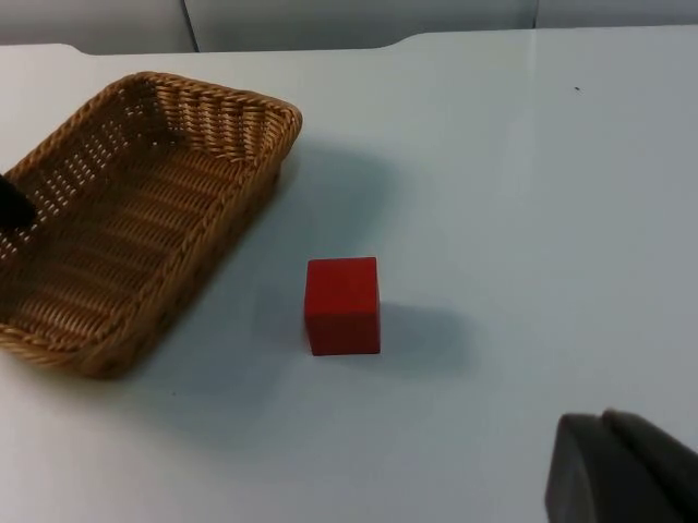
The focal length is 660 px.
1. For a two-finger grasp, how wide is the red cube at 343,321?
5.0 cm
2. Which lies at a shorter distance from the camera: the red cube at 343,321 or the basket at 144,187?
The red cube
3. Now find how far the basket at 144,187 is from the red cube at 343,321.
27.0 cm
